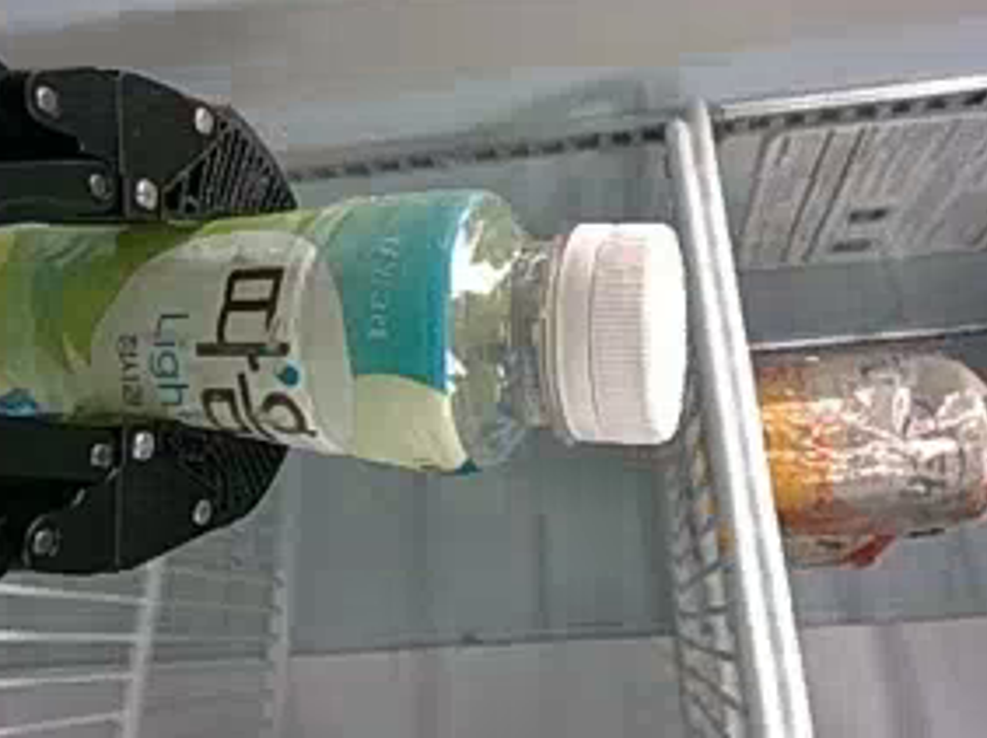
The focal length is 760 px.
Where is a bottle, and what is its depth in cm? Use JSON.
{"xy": [369, 327], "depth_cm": 12.5}
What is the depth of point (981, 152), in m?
0.338
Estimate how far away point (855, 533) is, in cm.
27.9
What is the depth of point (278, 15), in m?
0.250
